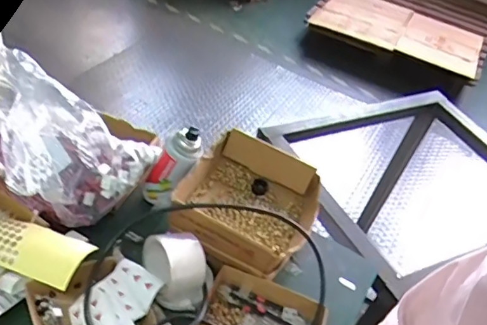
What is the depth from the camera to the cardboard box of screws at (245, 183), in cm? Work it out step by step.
Edges: (179, 184), (303, 245)
Actual size across the line of sight ≈ 23.0 cm
Apparent size = √((303 - 179)² + (245 - 184)²) = 138 px
Focal length ≈ 490 px
Depth = focal length × actual size / apparent size = 490 × 23.0 / 138 = 81.7 cm
